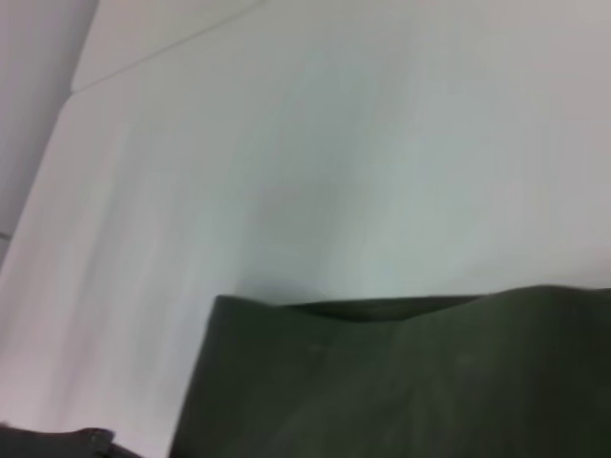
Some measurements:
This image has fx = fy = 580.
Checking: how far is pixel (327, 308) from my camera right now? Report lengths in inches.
12.1 inches
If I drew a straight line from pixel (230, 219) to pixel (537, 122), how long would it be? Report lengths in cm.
21.9 centimeters
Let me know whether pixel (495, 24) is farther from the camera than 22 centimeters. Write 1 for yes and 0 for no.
1
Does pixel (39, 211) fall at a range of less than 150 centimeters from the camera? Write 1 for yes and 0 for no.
1
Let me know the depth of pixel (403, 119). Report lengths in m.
0.320 meters
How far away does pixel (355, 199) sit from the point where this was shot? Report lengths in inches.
12.8 inches
